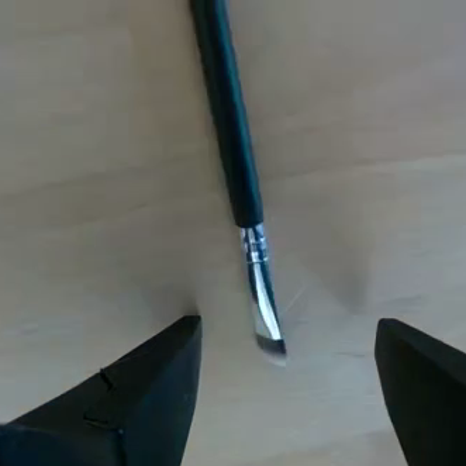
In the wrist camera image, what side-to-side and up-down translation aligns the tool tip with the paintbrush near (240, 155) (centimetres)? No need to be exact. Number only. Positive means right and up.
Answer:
(-1, 4)
